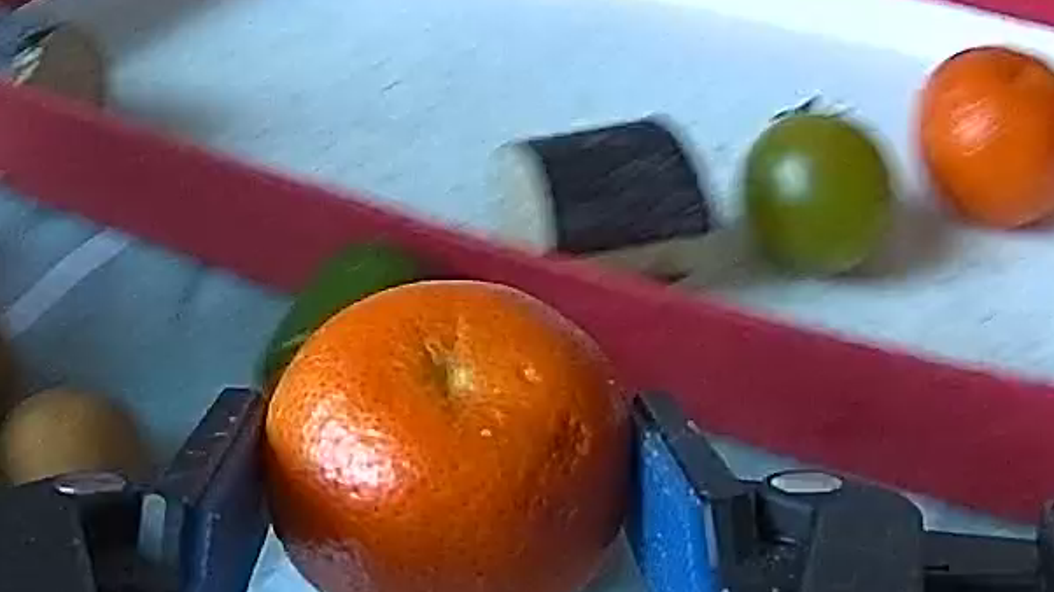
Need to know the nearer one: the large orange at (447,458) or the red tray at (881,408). the large orange
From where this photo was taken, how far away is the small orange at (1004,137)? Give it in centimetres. 27.7cm
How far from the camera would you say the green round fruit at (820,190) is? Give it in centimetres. 26.5cm
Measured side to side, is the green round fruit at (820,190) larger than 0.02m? yes
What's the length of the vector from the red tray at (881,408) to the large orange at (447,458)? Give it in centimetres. 12.1cm
